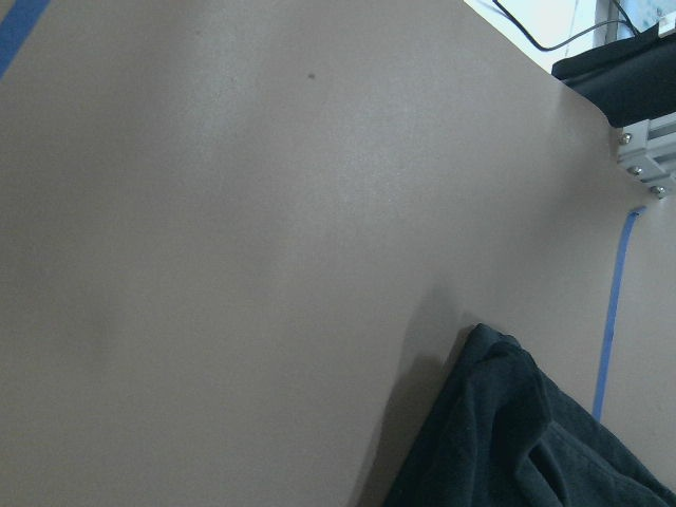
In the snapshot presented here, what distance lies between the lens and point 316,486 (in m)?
0.237

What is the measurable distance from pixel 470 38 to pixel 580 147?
0.397 ft

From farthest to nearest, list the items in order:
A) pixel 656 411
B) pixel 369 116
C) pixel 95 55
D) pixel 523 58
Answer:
pixel 656 411
pixel 523 58
pixel 369 116
pixel 95 55

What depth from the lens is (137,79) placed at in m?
0.219

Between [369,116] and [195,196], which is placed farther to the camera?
[369,116]

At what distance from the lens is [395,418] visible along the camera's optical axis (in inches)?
10.39

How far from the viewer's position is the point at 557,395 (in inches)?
12.53

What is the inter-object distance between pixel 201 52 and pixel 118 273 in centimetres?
11.2

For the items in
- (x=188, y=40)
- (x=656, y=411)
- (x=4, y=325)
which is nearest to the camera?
(x=4, y=325)

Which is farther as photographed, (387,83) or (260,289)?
(387,83)

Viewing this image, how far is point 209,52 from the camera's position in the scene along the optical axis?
0.237m

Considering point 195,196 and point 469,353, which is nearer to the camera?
point 195,196

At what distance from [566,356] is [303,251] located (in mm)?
207

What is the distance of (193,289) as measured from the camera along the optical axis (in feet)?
0.723

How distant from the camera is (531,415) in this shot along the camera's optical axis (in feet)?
0.818

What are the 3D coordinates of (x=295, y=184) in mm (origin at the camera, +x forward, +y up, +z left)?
(251, 37, 22)

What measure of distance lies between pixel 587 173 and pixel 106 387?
34.9 cm

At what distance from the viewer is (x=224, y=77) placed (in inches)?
9.41

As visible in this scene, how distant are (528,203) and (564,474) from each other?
0.175 m

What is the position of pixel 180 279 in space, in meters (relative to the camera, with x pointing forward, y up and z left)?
(0.218, -0.010, 0.070)

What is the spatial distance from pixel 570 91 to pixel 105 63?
320 mm

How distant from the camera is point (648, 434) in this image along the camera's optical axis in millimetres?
371

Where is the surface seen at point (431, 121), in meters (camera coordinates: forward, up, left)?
(0.301, 0.082, -0.057)
